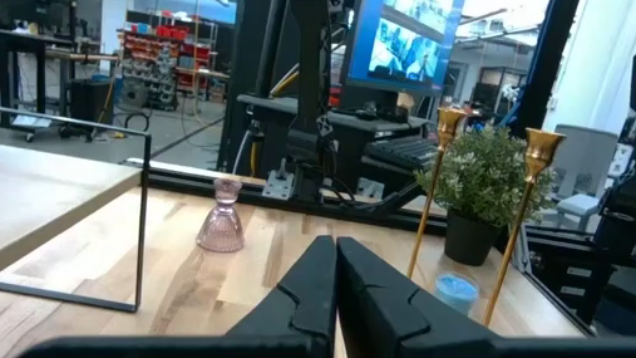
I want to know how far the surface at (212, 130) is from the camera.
12.5 ft

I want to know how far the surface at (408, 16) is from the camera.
4.1 ft

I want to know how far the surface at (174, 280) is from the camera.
1.6 ft

